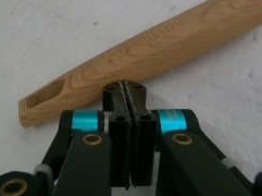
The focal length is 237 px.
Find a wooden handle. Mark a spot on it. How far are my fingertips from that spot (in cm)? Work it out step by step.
Where the fingertips would meet: pixel (116, 106), depth ≈ 11.2 cm
Wooden handle: pixel (150, 53), depth ≈ 10.5 cm
Forward = object depth - fingertip depth = 10.5 - 11.2 = -0.7 cm
Right of the fingertips ≈ 1.5 cm
Down from the fingertips ≈ -2.4 cm
Straight-line distance = sqrt(forward^2 + right^2 + down^2) = sqrt((-0.7)^2 + 1.5^2 + (-2.4)^2) = 2.9 cm
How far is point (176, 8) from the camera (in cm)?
12.7
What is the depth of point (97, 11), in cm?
14.4
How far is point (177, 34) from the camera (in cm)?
10.2
